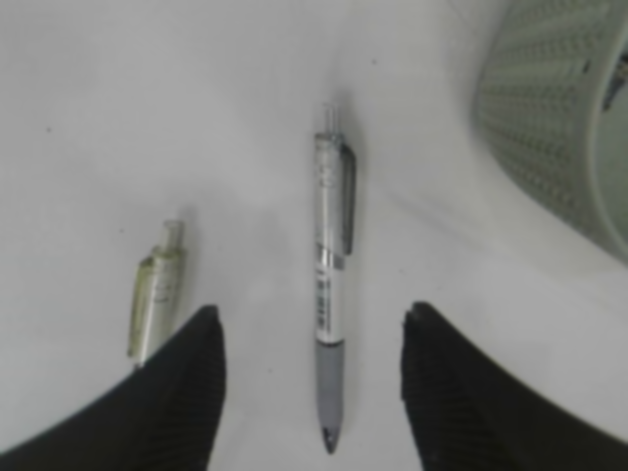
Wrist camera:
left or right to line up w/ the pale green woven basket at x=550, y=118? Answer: right
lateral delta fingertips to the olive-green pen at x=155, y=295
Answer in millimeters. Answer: 59 left
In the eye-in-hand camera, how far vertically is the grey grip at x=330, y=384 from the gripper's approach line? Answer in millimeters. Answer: 73 down
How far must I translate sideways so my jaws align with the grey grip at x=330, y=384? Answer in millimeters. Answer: 8 right
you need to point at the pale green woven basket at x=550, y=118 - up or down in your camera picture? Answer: up
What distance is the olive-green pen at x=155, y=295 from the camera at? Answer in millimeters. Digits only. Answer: 184
